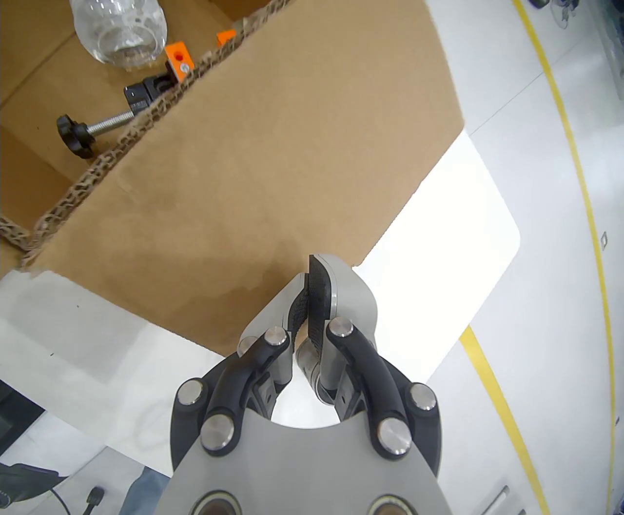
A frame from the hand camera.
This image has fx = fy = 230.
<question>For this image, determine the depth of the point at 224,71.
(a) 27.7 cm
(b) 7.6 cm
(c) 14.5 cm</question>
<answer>a</answer>
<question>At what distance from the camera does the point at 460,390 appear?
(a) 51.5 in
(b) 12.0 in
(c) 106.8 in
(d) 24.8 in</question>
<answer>a</answer>
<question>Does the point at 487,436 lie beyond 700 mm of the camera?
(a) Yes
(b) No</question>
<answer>a</answer>
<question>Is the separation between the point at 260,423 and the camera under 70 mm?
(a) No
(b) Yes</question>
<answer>a</answer>
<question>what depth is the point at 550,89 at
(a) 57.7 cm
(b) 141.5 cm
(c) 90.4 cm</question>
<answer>b</answer>
